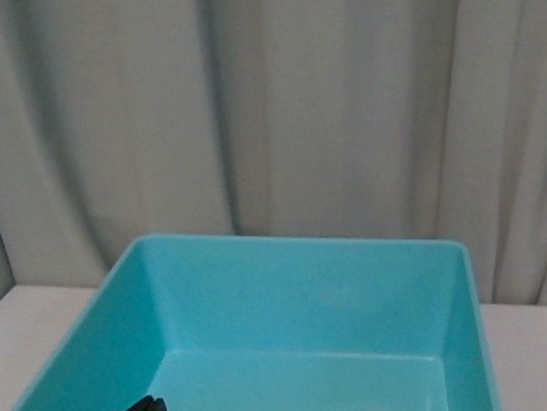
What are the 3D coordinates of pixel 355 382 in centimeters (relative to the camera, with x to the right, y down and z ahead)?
(6.1, 13.2, 47.1)

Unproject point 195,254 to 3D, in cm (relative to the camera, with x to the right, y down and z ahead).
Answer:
(-5.6, 3.7, 48.3)

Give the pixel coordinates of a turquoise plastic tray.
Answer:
(313,293)

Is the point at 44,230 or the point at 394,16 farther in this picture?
the point at 44,230

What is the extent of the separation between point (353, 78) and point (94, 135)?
8.71 inches

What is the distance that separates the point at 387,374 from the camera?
1.566ft

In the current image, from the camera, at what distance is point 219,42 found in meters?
0.496

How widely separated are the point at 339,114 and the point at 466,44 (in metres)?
0.104

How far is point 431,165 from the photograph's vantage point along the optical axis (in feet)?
1.671

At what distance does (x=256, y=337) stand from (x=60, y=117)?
236 millimetres

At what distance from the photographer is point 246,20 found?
0.485 metres

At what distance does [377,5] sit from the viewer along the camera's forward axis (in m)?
0.448

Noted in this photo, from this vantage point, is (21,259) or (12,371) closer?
(12,371)

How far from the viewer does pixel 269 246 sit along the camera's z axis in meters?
0.472

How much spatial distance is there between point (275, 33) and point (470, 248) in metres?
0.233

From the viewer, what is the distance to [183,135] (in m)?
0.517

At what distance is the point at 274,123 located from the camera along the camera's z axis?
0.500 meters

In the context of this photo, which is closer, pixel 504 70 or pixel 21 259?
pixel 504 70
